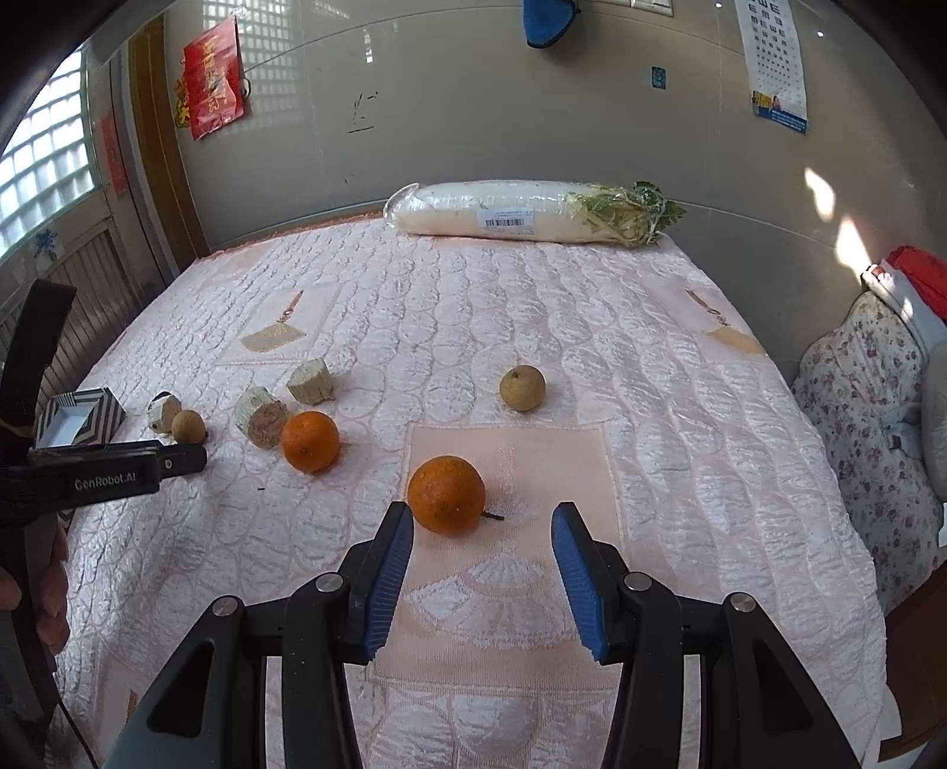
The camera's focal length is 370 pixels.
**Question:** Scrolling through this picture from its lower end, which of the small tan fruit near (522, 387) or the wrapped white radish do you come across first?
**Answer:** The small tan fruit

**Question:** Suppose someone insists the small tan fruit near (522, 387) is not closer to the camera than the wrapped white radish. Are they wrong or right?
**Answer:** Wrong

